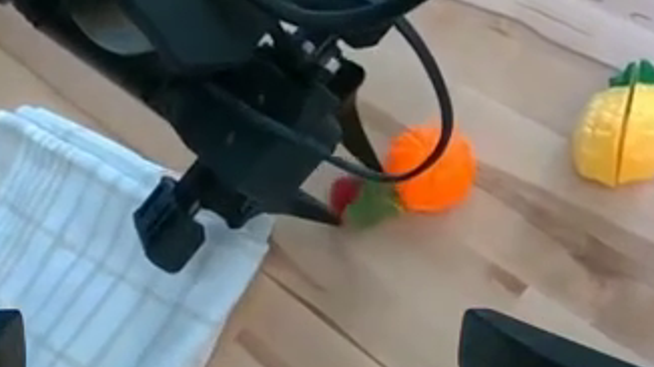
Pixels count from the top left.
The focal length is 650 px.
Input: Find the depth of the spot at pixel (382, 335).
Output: 39 centimetres.
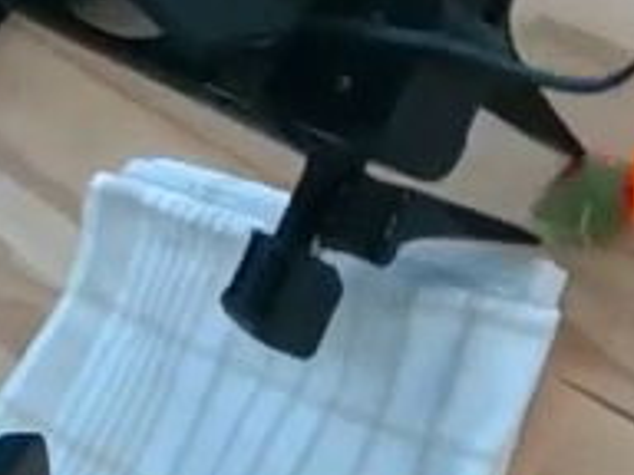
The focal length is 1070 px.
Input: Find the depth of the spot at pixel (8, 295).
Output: 55 centimetres.
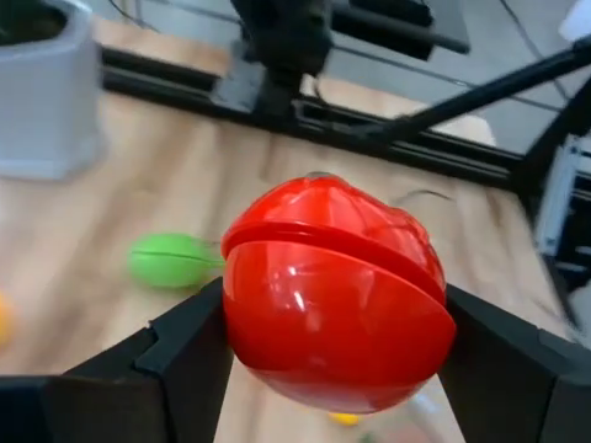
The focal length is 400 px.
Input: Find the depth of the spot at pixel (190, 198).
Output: 43 centimetres.
